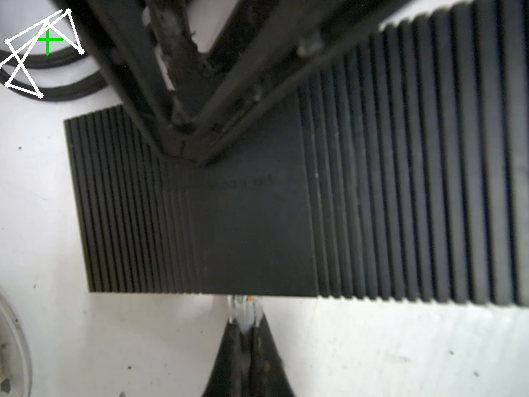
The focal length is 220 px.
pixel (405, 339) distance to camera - 3 in
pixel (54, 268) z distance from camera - 5 in
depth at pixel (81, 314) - 5 in
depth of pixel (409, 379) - 3 in
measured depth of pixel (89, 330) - 5 in
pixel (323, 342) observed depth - 4 in
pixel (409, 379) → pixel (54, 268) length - 7 in
